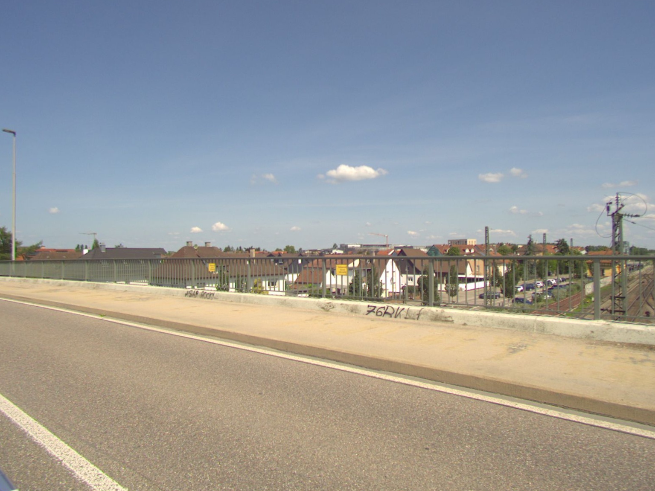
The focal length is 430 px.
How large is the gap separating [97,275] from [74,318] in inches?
287

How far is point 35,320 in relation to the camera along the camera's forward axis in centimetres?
951

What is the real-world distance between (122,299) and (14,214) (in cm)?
1707

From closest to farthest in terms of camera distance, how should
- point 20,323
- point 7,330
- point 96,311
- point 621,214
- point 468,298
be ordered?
point 468,298
point 7,330
point 20,323
point 96,311
point 621,214

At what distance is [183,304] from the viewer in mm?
10901

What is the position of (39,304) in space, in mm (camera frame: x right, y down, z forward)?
(-8759, 1746, 12663)

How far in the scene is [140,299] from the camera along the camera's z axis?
1227 centimetres

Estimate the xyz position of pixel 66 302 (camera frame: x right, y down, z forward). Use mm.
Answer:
(-7454, 1581, 11896)

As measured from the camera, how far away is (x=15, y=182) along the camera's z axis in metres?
24.0

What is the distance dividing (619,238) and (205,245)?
164 feet

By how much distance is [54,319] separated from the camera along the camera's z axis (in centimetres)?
967

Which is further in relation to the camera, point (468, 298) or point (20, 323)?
point (20, 323)

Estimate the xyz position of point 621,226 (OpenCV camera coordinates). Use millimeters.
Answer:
(13828, -869, 20543)

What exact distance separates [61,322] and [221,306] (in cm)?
345

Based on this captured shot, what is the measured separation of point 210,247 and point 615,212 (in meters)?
49.7

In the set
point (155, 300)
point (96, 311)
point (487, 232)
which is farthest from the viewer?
point (487, 232)

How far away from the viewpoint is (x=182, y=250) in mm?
56321

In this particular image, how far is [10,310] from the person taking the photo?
11.5 m

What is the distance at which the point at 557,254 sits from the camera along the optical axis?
6.39 meters

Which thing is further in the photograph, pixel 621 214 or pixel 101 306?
pixel 621 214

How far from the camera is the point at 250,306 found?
10114 millimetres

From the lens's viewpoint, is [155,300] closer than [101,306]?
No

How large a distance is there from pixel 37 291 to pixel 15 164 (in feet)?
39.0
